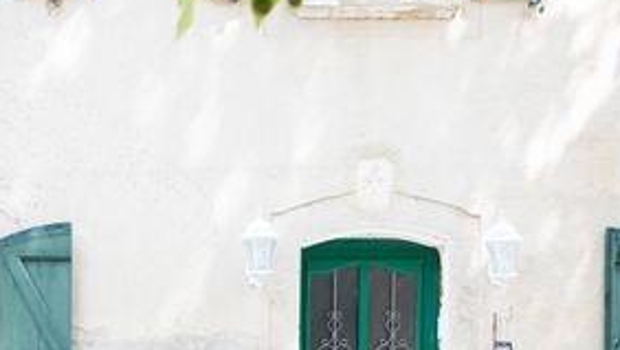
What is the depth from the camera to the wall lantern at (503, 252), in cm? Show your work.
Edge pixels: (506, 221), (494, 283)
Physical size across the line of sight ≈ 35.5 cm
Size in pixels = √((506 − 494)² + (283 − 221)²) = 63 px
Focal length ≈ 1620 px
Depth = focal length × physical size / size in pixels = 1620 × 35.5 / 63 = 912.9 cm
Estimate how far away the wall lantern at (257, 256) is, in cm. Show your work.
Edge pixels: (259, 217), (259, 286)
Physical size across the line of sight ≈ 37.9 cm
Size in pixels = 286 − 217 = 69 px
Depth = focal length × physical size / size in pixels = 1620 × 37.9 / 69 = 889.8 cm
